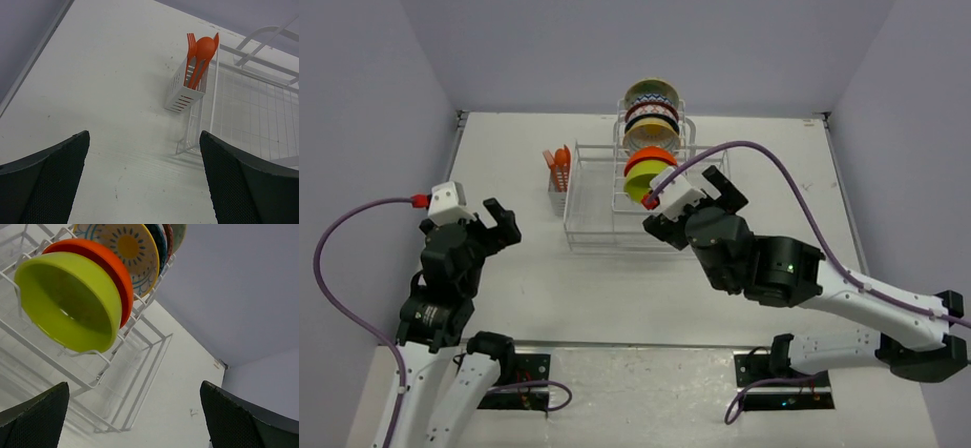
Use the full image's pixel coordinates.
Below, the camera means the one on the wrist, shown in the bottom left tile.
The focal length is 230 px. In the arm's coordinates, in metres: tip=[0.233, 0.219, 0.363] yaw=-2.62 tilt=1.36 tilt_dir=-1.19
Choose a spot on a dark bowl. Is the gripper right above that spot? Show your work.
Dark bowl: pixel (155, 226)
Spot straight below the gripper: (31, 430)
Offset right in the picture: about 0.039 m
Offset up in the picture: about 0.202 m
Picture right, in the arm's axes = (cos(yaw), sin(yaw)) = (cos(-2.62), sin(-2.62)) = (-0.867, -0.498)
Picture up, in the arm's axes = (-sin(yaw), cos(yaw)) = (0.498, -0.867)
Move = offset right * picture right + offset up * picture up = 0.039 * (-0.867, -0.498) + 0.202 * (0.498, -0.867) = (0.067, -0.195) m
Goal = tip + move = (0.233, 0.219) + (0.067, -0.195) = (0.300, 0.024) m
Distance to move = sqrt(0.067^2 + (-0.195)^2) = 0.206 m
Lined up (within 0.02 m)? 0.206 >= 0.02, so no
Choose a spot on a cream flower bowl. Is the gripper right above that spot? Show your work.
Cream flower bowl: pixel (120, 240)
Spot straight below the gripper: (31, 430)
Offset right in the picture: about 0.022 m
Offset up in the picture: about 0.223 m
Picture right, in the arm's axes = (cos(yaw), sin(yaw)) = (cos(-2.62), sin(-2.62)) = (-0.867, -0.498)
Picture up, in the arm's axes = (-sin(yaw), cos(yaw)) = (0.498, -0.867)
Move = offset right * picture right + offset up * picture up = 0.022 * (-0.867, -0.498) + 0.223 * (0.498, -0.867) = (0.092, -0.204) m
Goal = tip + move = (0.233, 0.219) + (0.092, -0.204) = (0.325, 0.015) m
Distance to move = sqrt(0.092^2 + (-0.204)^2) = 0.224 m
Lined up (within 0.02 m)? 0.224 >= 0.02, so no
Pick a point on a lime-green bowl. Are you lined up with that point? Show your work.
Lime-green bowl: pixel (65, 303)
Spot straight below the gripper: (31, 430)
Offset right in the picture: about -0.030 m (as if seen from straight overhead; perspective puts the point's pixel right of the landing spot)
Offset up in the picture: about 0.112 m
Picture right, in the arm's axes = (cos(yaw), sin(yaw)) = (cos(-2.62), sin(-2.62)) = (-0.867, -0.498)
Picture up, in the arm's axes = (-sin(yaw), cos(yaw)) = (0.498, -0.867)
Move = offset right * picture right + offset up * picture up = -0.030 * (-0.867, -0.498) + 0.112 * (0.498, -0.867) = (0.082, -0.082) m
Goal = tip + move = (0.233, 0.219) + (0.082, -0.082) = (0.315, 0.137) m
Distance to move = sqrt(0.082^2 + (-0.082)^2) = 0.116 m
Lined up (within 0.02 m)? 0.116 >= 0.02, so no
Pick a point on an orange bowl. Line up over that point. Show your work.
Orange bowl: pixel (115, 266)
Spot straight below the gripper: (31, 430)
Offset right in the picture: about -0.007 m (as if seen from straight overhead; perspective puts the point's pixel right of the landing spot)
Offset up in the picture: about 0.116 m
Picture right, in the arm's axes = (cos(yaw), sin(yaw)) = (cos(-2.62), sin(-2.62)) = (-0.867, -0.498)
Picture up, in the arm's axes = (-sin(yaw), cos(yaw)) = (0.498, -0.867)
Move = offset right * picture right + offset up * picture up = -0.007 * (-0.867, -0.498) + 0.116 * (0.498, -0.867) = (0.064, -0.097) m
Goal = tip + move = (0.233, 0.219) + (0.064, -0.097) = (0.297, 0.122) m
Distance to move = sqrt(0.064^2 + (-0.097)^2) = 0.116 m
Lined up already (within 0.02 m)? 0.116 >= 0.02, so no
